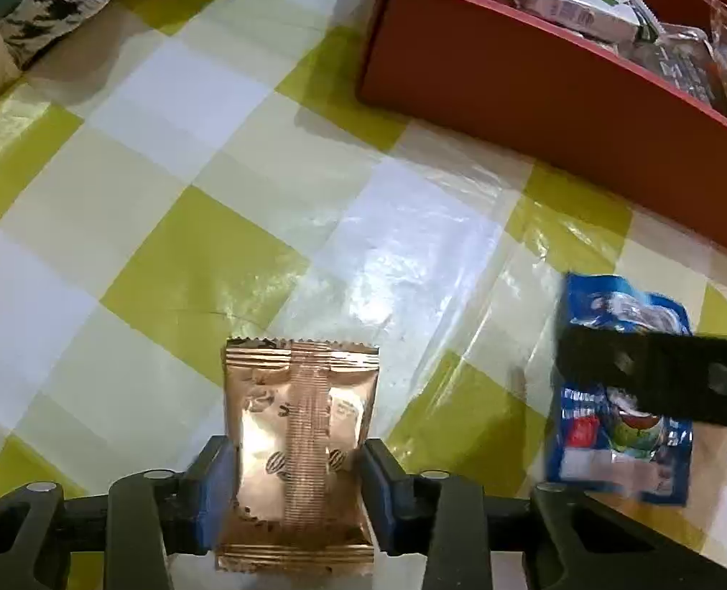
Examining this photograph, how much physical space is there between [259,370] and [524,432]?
10.0 cm

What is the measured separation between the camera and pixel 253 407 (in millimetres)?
144

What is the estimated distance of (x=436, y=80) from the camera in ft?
0.617

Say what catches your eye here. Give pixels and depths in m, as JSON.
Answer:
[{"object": "checked tablecloth", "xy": [187, 145], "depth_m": 0.182}]

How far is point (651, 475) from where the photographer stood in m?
0.174

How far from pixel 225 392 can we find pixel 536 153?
160 mm

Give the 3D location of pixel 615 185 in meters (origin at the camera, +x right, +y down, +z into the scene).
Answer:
(0.116, -0.051, 0.223)

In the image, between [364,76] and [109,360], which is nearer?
[109,360]

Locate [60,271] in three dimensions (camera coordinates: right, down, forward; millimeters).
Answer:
(-100, -9, 158)

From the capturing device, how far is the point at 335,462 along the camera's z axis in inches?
5.65

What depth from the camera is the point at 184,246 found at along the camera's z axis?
0.172m

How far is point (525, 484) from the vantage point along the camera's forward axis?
0.588 feet

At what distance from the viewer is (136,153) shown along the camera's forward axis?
176mm

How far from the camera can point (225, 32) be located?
202 millimetres

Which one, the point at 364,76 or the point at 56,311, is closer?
the point at 56,311

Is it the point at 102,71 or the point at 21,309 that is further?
the point at 102,71

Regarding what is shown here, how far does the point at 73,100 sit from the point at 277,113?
0.080m

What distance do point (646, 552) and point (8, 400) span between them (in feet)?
0.574
